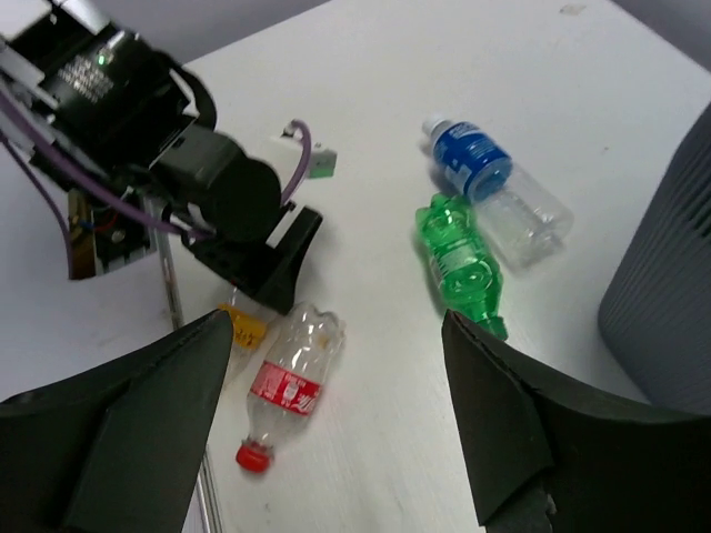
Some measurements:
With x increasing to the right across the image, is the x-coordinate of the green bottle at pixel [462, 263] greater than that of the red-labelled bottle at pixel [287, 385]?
Yes.
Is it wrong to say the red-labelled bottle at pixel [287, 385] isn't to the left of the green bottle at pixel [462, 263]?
Yes.
